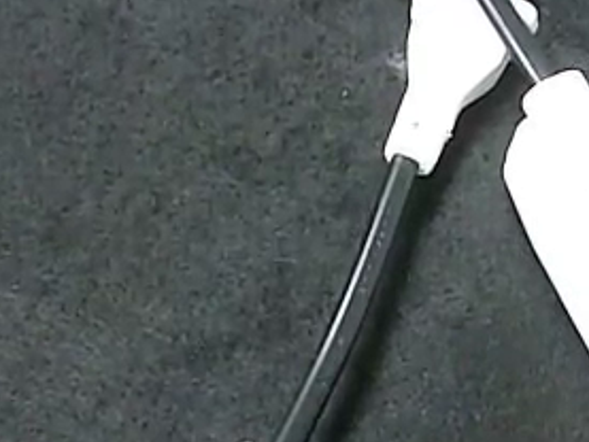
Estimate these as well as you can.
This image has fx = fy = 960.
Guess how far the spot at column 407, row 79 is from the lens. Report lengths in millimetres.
193 mm

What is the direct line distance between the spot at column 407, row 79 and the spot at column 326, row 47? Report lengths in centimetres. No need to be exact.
2 cm

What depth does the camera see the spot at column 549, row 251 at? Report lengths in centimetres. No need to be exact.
16 cm

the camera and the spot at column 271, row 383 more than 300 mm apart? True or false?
False

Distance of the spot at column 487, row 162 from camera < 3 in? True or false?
False

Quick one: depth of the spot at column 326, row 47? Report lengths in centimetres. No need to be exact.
20 cm

